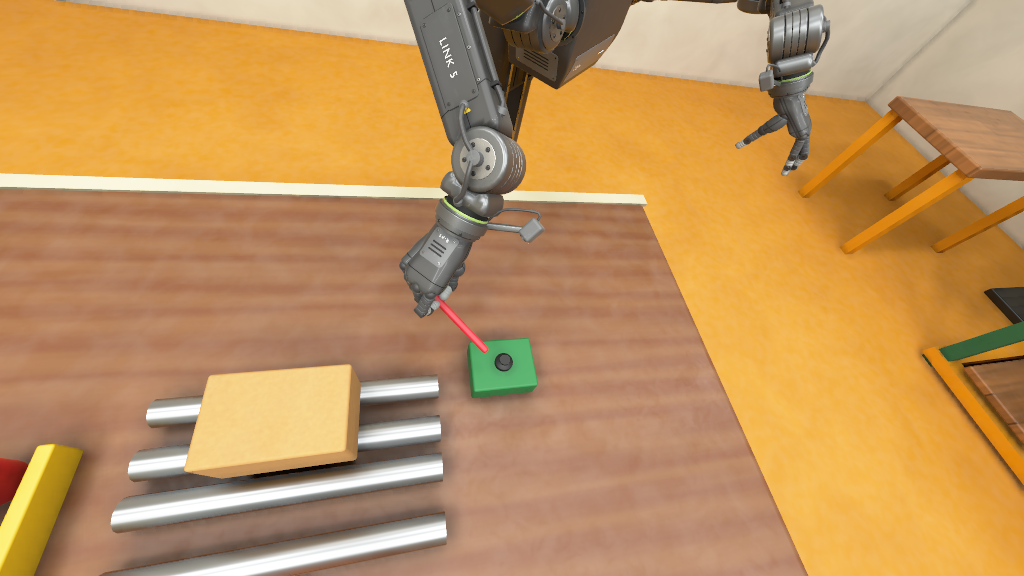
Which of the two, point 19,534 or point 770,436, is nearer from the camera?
point 19,534

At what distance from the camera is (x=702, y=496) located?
55.5cm

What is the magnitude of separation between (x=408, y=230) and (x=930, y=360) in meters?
2.802

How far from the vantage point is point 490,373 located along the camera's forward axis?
1.808 ft

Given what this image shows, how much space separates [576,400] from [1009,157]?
2901 mm

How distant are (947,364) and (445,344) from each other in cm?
272.8

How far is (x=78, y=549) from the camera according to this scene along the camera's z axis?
39.9 cm

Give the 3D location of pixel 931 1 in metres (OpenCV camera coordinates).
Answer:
(3.430, -2.343, 2.983)

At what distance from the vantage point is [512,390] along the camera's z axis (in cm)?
55.9

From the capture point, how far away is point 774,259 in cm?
219.2

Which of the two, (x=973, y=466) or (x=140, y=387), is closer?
(x=140, y=387)

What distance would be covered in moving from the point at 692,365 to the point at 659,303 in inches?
5.23

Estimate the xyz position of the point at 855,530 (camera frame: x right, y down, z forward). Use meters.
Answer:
(1.352, 0.954, 1.435)

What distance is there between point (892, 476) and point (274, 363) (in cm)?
237.5

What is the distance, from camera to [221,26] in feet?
7.684

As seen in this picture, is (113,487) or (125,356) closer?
(113,487)

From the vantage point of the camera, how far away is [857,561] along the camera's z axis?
1.376 meters

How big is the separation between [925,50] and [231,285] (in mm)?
5457

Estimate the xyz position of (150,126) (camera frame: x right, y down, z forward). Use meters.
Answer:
(-1.793, -0.801, 1.809)

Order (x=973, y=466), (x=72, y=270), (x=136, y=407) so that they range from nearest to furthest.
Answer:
1. (x=136, y=407)
2. (x=72, y=270)
3. (x=973, y=466)

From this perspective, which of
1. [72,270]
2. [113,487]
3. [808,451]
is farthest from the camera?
[808,451]

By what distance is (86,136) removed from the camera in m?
1.706

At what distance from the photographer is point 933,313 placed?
2.214 meters
